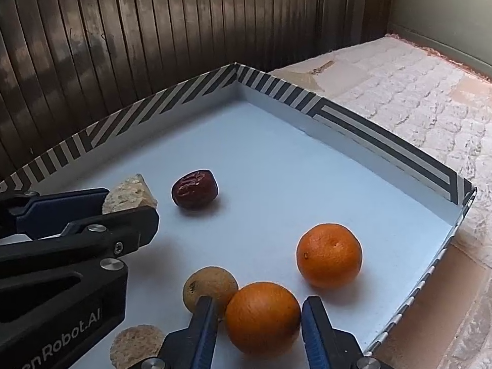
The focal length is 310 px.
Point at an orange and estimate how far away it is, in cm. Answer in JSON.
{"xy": [328, 253], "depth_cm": 13.6}
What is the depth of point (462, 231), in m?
0.17
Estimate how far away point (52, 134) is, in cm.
28.4
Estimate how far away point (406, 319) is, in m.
0.14
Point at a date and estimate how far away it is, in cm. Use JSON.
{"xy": [196, 189], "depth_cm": 17.7}
